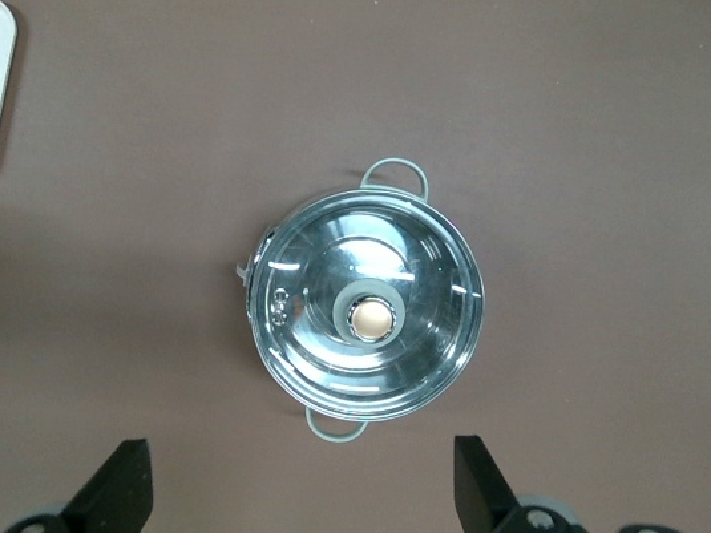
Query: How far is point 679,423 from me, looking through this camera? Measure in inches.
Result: That's 28.0 inches.
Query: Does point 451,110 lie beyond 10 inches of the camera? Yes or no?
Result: yes
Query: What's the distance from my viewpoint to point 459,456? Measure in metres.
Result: Roughly 0.144 metres.
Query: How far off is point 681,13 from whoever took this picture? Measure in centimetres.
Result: 65.0 centimetres from the camera.
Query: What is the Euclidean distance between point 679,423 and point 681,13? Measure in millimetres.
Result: Approximately 535 millimetres.
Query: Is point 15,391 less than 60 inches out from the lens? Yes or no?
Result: yes
